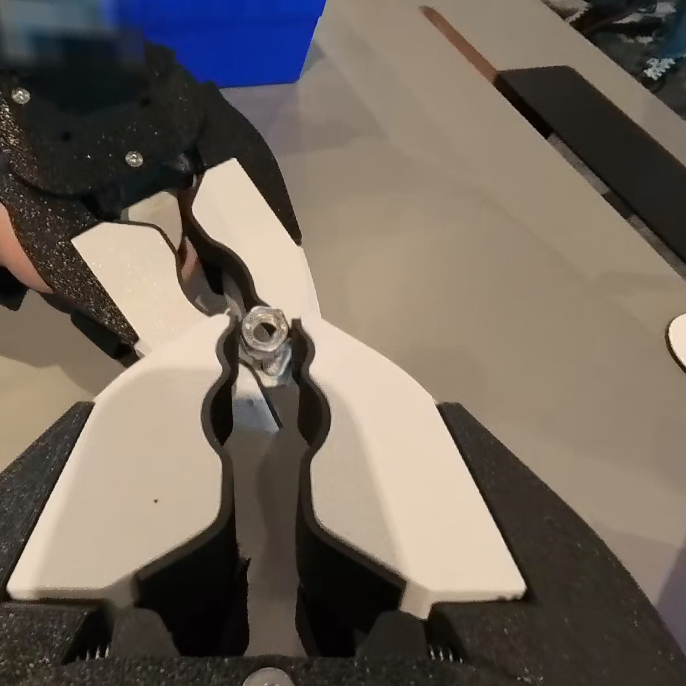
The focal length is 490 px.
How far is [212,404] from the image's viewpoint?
91 millimetres

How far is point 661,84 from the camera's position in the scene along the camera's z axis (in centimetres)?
208.8

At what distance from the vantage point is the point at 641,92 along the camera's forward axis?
0.551 metres

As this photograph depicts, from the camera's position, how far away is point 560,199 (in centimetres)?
41.1

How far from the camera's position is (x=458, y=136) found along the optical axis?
425 mm

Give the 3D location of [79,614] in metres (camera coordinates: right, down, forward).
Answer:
(-0.032, 0.033, 0.054)

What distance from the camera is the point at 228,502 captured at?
0.235 feet

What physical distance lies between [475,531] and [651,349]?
1.050ft

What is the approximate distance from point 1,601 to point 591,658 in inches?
2.74

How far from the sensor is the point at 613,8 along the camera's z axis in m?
2.234

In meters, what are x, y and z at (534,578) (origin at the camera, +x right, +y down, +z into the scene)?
(0.023, 0.030, 0.067)

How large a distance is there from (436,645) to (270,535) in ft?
0.523

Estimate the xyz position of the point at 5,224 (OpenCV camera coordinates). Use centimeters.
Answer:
(-14.8, -5.1, 19.5)

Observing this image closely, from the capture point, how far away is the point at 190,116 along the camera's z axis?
172 mm

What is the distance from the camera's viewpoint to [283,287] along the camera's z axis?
0.565 feet
